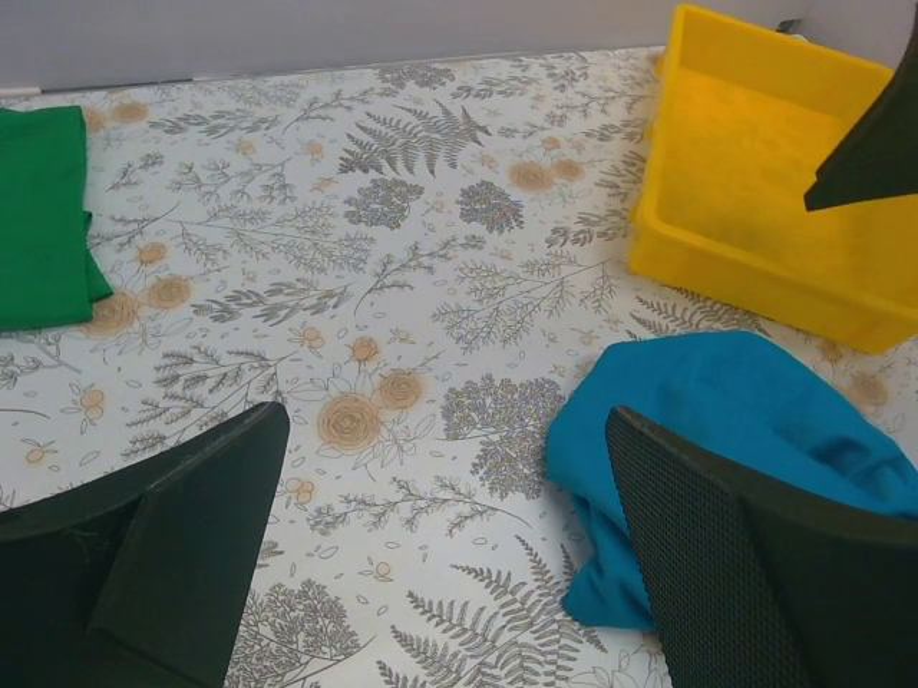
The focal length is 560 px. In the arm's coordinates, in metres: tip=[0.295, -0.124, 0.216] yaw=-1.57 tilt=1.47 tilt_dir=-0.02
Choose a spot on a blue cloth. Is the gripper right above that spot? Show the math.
Blue cloth: pixel (725, 390)
Going straight down, the gripper lands at: (386, 579)
Error right in the picture ≈ 0.199 m
Error up in the picture ≈ 0.105 m
Picture right, in the arm's axes = (cos(yaw), sin(yaw)) = (cos(-1.57), sin(-1.57)) = (0.001, -1.000)
Picture up, in the arm's axes = (-sin(yaw), cos(yaw)) = (1.000, 0.001)
Move = error right × picture right + error up × picture up = 0.199 × (0.001, -1.000) + 0.105 × (1.000, 0.001) = (0.105, -0.199) m
Goal = tip + move = (0.295, -0.124) + (0.105, -0.199) = (0.400, -0.323) m
Distance to move = √(0.105² + (-0.199)²) = 0.225 m
Lined up (within 0.02 m)? 0.225 ≥ 0.02, so no
